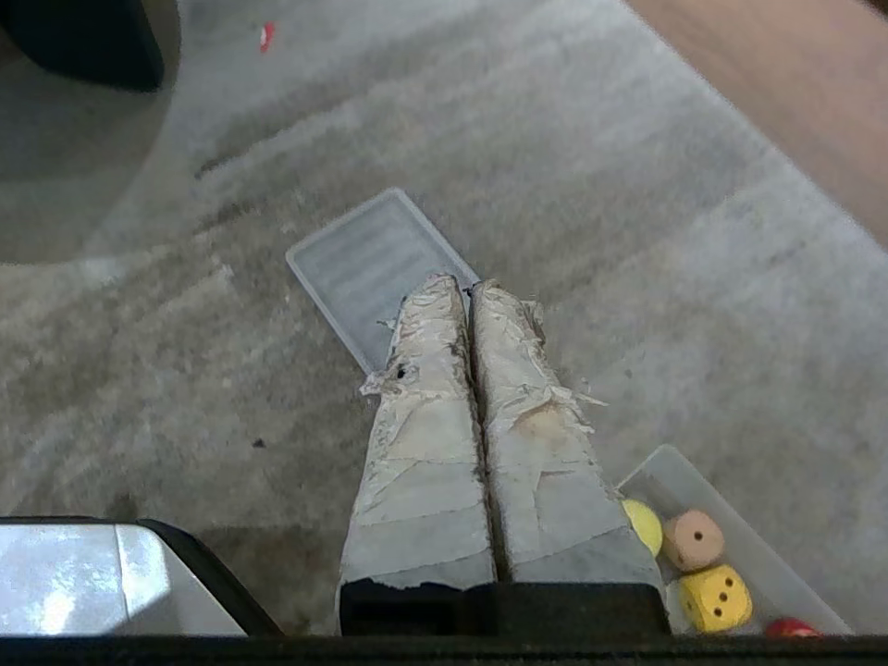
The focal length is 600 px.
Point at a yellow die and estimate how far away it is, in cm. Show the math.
Location: (717, 599)
Endpoints: (686, 609), (747, 590)
Size in pixels = √((747 − 686)² + (609 − 590)²) = 64 px
Physical size ≈ 5.8 cm
Depth = focal length × physical size ÷ size in pixels = 600 × 5.8 ÷ 64 = 54.4 cm
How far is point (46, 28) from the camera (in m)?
0.830
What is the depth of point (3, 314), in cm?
77.6
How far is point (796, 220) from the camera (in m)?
0.757
